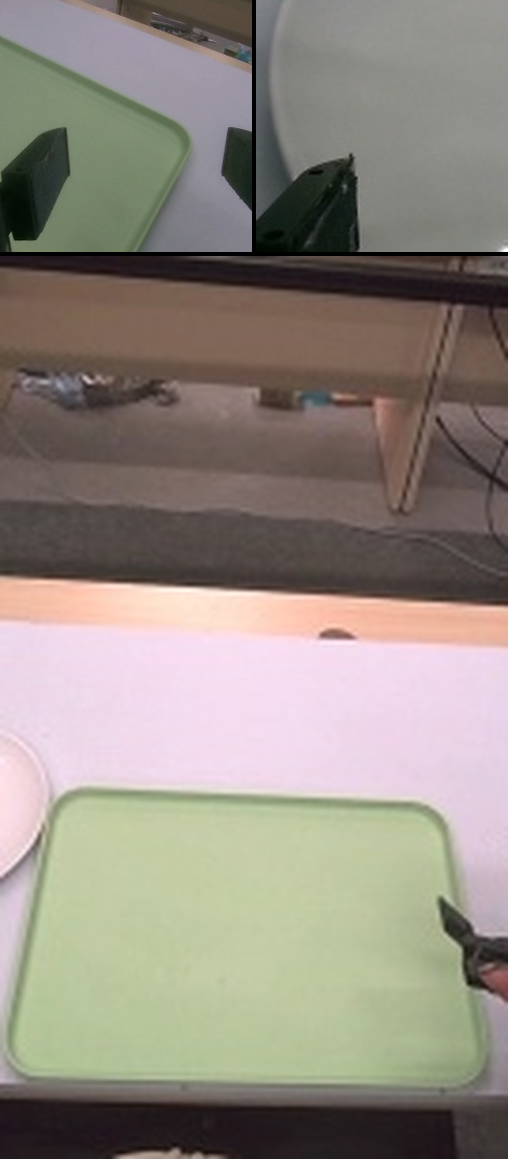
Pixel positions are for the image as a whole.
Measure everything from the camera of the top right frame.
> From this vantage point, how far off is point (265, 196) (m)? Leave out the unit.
0.143
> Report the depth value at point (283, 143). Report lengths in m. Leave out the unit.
0.145
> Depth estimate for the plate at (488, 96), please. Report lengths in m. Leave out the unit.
0.180
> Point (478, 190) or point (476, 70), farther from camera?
point (476, 70)
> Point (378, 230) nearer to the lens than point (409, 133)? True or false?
True
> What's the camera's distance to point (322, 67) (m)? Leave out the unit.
0.166
